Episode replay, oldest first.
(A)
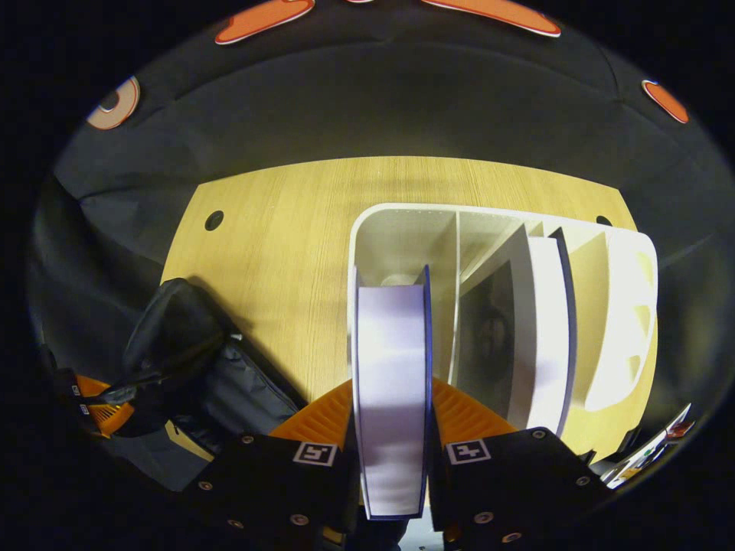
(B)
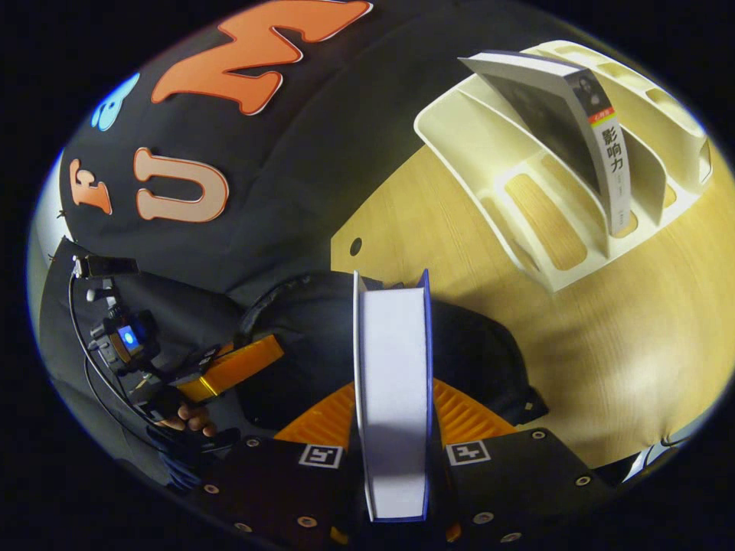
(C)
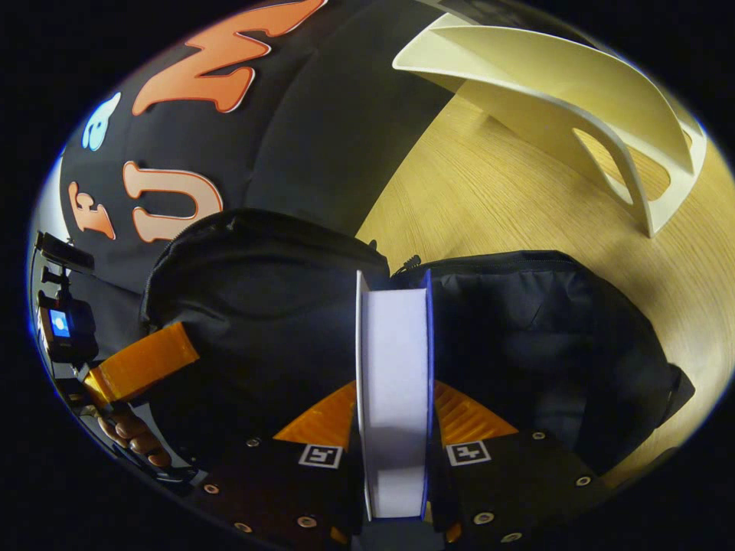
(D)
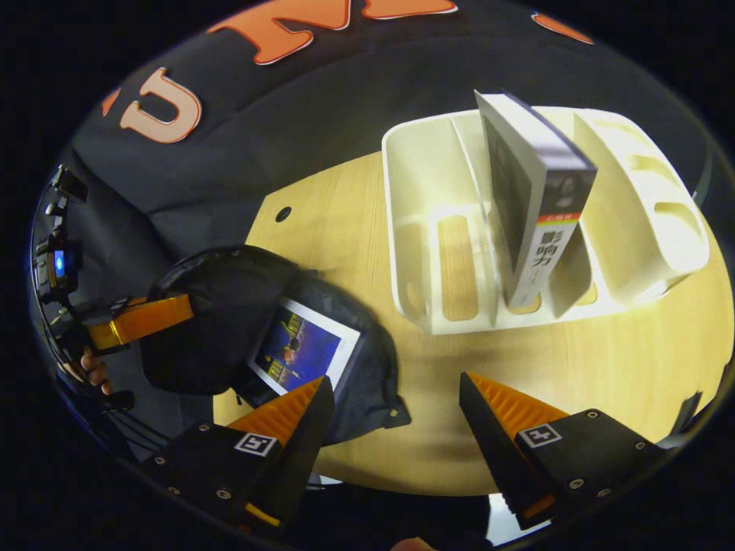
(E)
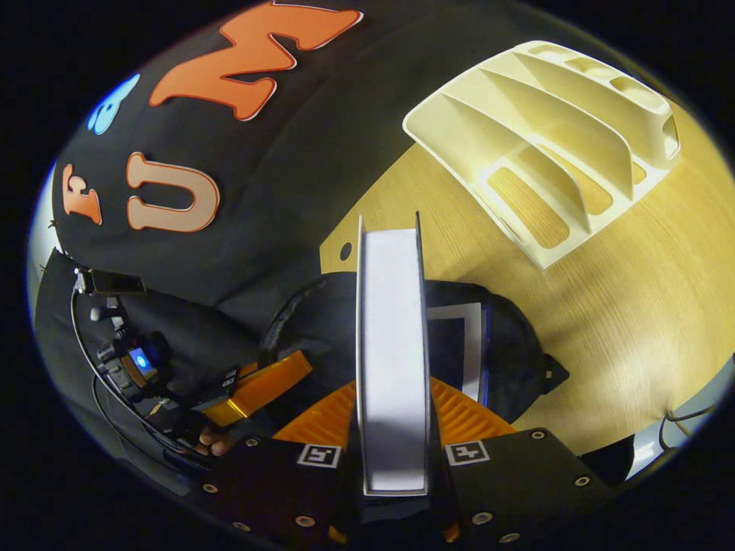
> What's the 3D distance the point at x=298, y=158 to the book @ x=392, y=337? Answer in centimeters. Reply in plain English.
Roughly 52.8 centimeters in a straight line.
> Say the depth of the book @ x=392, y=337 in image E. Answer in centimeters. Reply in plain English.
12.0 centimeters from the camera.
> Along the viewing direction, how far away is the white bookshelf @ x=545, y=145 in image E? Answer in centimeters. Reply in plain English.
Close to 26.5 centimeters.
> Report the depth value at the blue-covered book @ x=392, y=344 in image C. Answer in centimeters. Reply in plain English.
About 10.2 centimeters.
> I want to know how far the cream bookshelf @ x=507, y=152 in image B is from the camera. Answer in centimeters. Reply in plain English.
Approximately 27.4 centimeters.
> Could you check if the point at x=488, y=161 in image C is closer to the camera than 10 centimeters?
No
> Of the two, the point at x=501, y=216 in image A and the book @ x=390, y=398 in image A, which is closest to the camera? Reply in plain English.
Going with the book @ x=390, y=398 in image A.
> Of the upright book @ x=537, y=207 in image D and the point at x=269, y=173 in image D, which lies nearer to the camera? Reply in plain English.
Closer: the upright book @ x=537, y=207 in image D
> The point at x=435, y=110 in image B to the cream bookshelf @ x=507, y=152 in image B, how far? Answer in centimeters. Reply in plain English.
The distance is about 13.4 centimeters.
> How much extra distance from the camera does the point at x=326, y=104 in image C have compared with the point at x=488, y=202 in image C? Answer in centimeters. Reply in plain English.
The gap is 8.2 centimeters.
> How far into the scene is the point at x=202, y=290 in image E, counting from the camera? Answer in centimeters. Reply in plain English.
Approximately 79.8 centimeters.
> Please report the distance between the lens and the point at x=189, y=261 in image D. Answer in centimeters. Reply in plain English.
It's 21.0 centimeters away.
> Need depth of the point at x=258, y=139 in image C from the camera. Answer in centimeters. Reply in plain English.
The camera is 37.4 centimeters from the point at x=258, y=139 in image C.
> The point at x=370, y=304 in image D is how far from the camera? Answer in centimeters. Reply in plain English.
That's 36.8 centimeters.
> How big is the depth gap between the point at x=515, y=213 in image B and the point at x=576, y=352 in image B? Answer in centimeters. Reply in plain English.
I'd say 10.8 centimeters.
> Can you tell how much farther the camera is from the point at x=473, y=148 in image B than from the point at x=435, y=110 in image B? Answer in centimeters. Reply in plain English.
That's about 4.9 centimeters.
